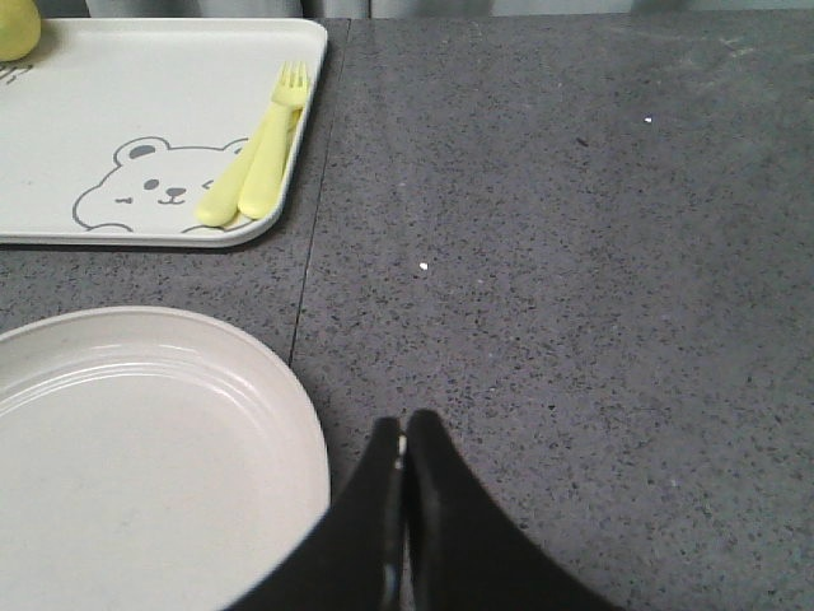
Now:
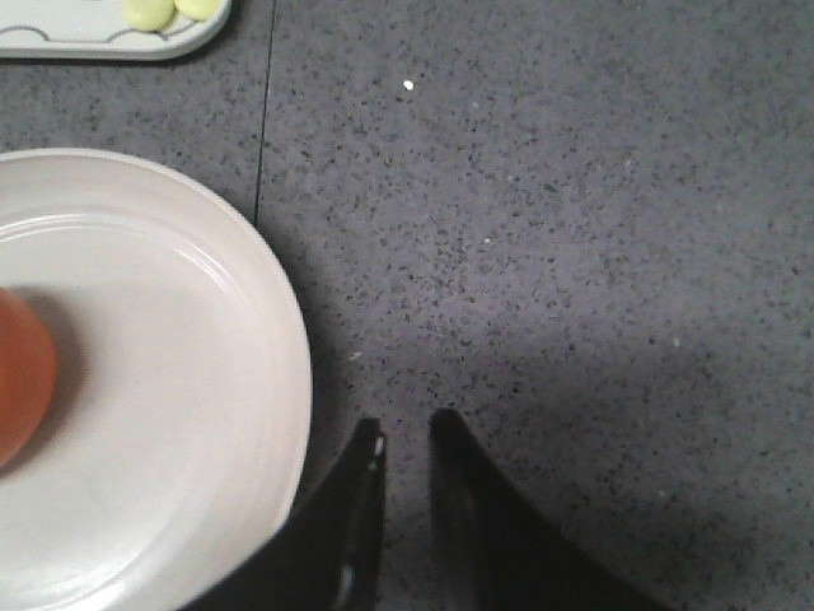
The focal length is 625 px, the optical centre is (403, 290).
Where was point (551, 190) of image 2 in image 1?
[548, 348]
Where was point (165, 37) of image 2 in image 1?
[227, 231]
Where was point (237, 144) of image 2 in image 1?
[278, 311]
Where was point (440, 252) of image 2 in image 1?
[450, 398]
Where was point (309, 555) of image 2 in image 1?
on the gripper
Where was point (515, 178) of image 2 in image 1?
[516, 338]
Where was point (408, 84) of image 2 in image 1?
[424, 265]
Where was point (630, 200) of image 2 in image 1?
[619, 357]
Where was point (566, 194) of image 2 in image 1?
[561, 351]
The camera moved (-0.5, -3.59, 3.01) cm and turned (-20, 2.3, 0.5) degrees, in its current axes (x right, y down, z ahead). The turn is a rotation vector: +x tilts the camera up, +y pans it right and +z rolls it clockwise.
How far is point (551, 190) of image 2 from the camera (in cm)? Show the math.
Match in image 1: (548, 348)
Lens distortion: small
With the camera's turn undone = (548, 348) rotated by (20, -2.3, -0.5) degrees = (525, 125)
Disparity in y = 125 - 190 = -65 px
Pixels from centre = 125 - 290 = -165 px
Depth = (focal length * move down - pixels from centre * move ahead) / disparity = (625 * (-3.59) - (-165) * 3.01) / (-65) = (-2243.75 - (-496.65)) / (-65) = -1747.1 / (-65) = 26.9 cm
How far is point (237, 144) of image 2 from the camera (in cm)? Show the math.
Match in image 1: (278, 311)
Lens distortion: small
With the camera's turn undone = (278, 311) rotated by (20, -2.3, -0.5) degrees = (244, 86)
Disparity in y = 86 - 144 = -58 px
Pixels from centre = 86 - 290 = -204 px
Depth = (focal length * move down - pixels from centre * move ahead) / disparity = (625 * (-3.59) - (-204) * 3.01) / (-58) = (-2243.75 - (-614.04)) / (-58) = -1629.71 / (-58) = 28.1 cm
